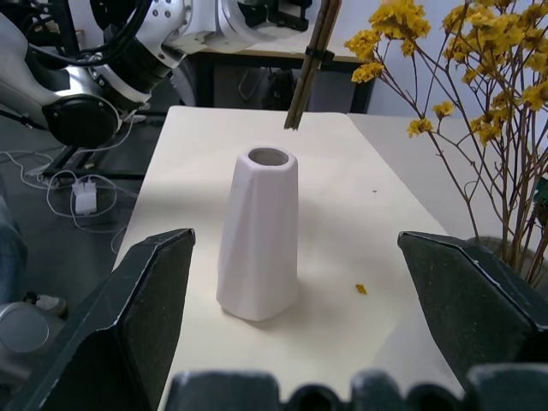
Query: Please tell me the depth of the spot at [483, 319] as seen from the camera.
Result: 2.7 inches.
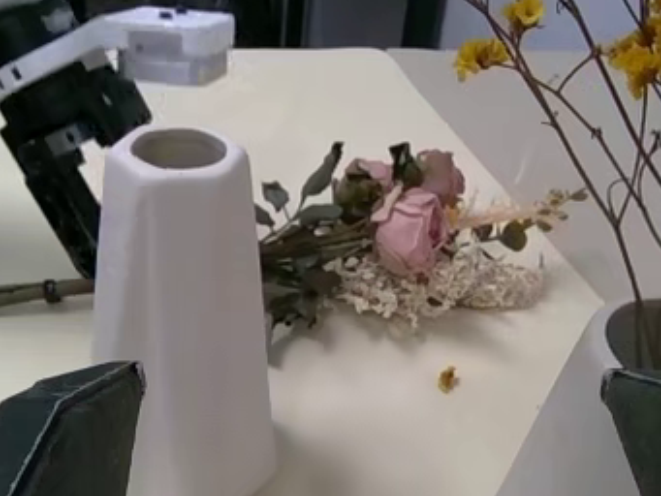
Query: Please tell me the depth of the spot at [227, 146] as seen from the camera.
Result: 9.8 inches.
